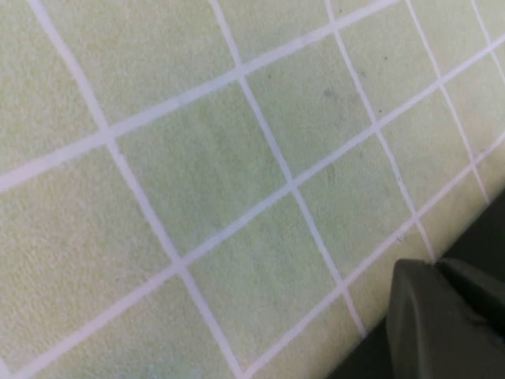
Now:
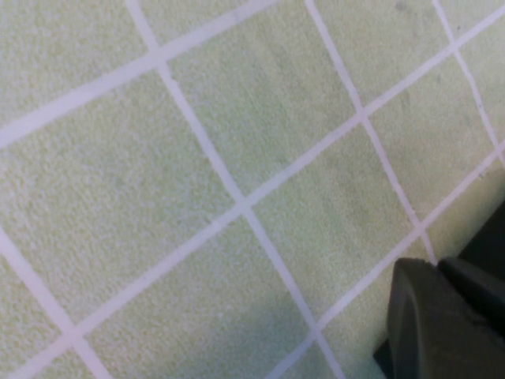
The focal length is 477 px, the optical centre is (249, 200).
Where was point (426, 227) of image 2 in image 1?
[348, 285]
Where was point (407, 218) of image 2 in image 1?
[331, 277]
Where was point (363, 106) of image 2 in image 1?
[293, 178]
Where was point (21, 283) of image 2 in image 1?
out of view
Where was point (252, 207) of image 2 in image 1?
[187, 266]
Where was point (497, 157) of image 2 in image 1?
[414, 223]
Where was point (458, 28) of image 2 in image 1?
[380, 111]
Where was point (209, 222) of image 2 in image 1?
[146, 280]
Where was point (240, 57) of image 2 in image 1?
[182, 134]
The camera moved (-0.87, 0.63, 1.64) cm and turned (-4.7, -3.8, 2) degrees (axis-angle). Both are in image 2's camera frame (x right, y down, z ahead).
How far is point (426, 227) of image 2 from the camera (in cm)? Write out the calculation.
In image 1: (348, 285)
Lens distortion: small
With the camera's turn undone = (348, 285) rotated by (4.7, 3.8, -2) degrees = (382, 242)
Disparity in x = 382 - 426 = -44 px
Pixels from centre = 382 - 249 = 133 px
Depth = (focal length * move right - pixels from centre * move ahead) / disparity = (477 * (-0.87) - 133 * 1.64) / (-44) = (-414.99 - 218.12) / (-44) = -633.11 / (-44) = 14.4 cm
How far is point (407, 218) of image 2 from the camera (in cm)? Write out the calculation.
In image 1: (331, 277)
Lens distortion: small
With the camera's turn undone = (331, 277) rotated by (4.7, 3.8, -2) degrees = (365, 235)
Disparity in x = 365 - 407 = -42 px
Pixels from centre = 365 - 249 = 116 px
Depth = (focal length * move right - pixels from centre * move ahead) / disparity = (477 * (-0.87) - 116 * 1.64) / (-42) = (-414.99 - 190.24) / (-42) = -605.23 / (-42) = 14.4 cm
